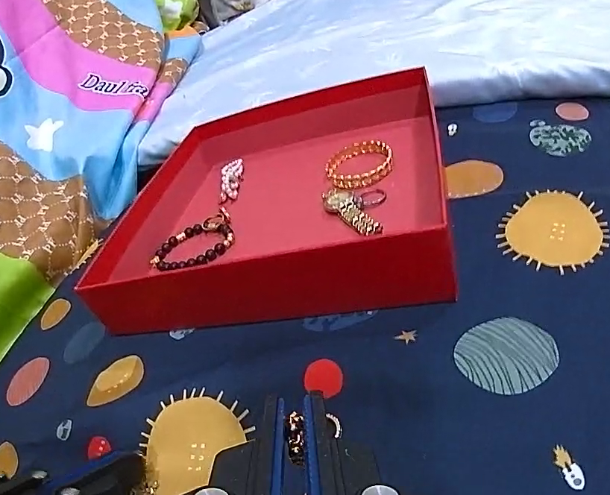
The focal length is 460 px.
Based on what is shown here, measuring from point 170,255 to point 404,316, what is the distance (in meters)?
0.213

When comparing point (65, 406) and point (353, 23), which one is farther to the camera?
point (353, 23)

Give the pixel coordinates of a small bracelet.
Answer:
(294,437)

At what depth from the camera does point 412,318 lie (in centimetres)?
23.1

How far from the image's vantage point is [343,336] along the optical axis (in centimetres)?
23.6

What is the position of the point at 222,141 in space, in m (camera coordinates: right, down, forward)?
(-0.084, -0.110, 0.464)

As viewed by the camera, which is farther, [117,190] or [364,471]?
[117,190]

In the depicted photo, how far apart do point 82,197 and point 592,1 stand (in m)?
0.711

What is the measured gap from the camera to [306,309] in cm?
25.5

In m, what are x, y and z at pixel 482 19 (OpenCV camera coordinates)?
(0.222, -0.291, 0.501)

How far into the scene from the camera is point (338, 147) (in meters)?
0.413

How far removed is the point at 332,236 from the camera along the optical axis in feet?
1.031

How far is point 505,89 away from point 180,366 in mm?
350

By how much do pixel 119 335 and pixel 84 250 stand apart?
0.188m

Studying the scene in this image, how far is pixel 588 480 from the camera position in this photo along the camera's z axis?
138 millimetres

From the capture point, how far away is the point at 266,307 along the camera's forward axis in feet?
0.853

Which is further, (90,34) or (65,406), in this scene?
(90,34)

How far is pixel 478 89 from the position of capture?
38.1 cm
